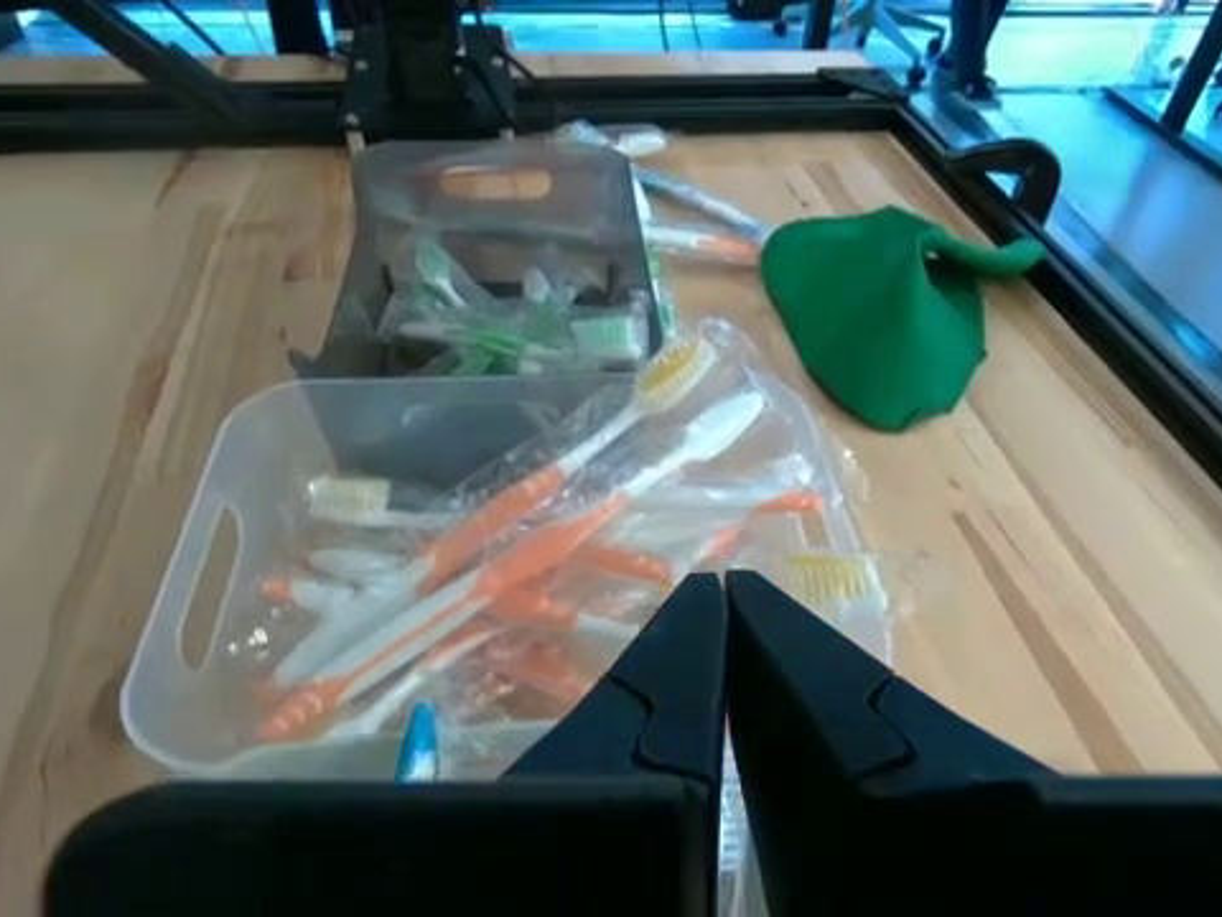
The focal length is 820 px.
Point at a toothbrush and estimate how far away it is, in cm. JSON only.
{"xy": [709, 434], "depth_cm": 26.5}
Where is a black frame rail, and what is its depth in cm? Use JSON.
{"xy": [148, 115], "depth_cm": 56.6}
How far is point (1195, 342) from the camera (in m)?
2.076
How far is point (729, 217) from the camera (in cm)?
53.8
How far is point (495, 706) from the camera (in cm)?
25.4
